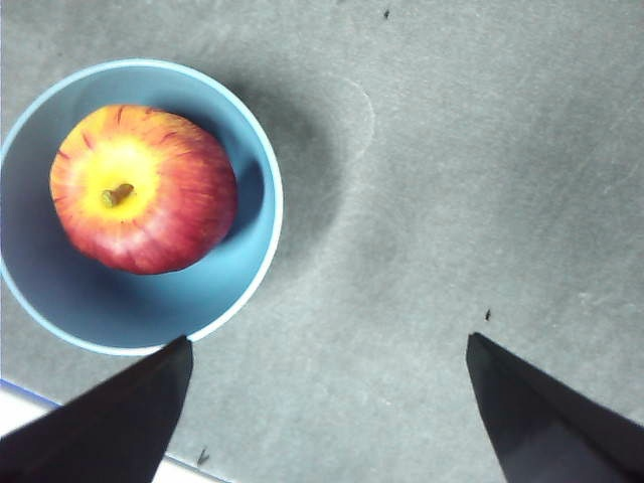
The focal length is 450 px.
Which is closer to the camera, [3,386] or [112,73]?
[112,73]

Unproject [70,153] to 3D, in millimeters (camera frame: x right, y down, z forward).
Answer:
(-98, -33, 173)

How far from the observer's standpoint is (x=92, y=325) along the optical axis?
18.7 cm

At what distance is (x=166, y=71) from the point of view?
0.19 metres

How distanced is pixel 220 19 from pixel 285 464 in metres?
0.23

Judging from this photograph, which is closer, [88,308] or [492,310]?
[88,308]

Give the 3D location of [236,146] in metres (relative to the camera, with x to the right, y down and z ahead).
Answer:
(-0.045, -0.045, 0.219)

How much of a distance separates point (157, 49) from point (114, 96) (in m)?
0.06

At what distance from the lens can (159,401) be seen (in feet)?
0.34

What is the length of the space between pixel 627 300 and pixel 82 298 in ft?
0.85

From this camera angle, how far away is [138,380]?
95 mm

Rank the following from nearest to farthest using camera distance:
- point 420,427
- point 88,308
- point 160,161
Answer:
point 160,161 → point 88,308 → point 420,427

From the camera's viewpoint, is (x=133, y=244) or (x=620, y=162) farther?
(x=620, y=162)

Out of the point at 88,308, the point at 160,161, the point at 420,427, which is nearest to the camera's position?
the point at 160,161

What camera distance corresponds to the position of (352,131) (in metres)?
0.24

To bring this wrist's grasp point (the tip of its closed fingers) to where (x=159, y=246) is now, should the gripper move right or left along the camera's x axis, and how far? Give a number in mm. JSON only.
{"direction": "left", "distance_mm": 66}

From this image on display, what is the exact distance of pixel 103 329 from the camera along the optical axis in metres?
0.19

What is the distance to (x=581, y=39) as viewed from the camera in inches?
9.32

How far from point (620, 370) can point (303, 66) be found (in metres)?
0.23

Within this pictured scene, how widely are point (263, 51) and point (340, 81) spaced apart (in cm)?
4.4

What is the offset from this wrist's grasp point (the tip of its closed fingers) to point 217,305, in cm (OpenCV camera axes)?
(-5.0, -0.1, 7.3)

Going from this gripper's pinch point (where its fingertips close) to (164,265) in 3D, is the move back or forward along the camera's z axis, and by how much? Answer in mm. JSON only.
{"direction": "forward", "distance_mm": 58}

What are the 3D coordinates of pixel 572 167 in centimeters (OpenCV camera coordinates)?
(12.4, -3.7, 23.4)

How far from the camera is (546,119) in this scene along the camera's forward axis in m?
0.24

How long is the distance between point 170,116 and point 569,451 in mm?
173

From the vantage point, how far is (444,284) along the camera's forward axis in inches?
9.19

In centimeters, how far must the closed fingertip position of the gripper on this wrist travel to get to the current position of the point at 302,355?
11.6
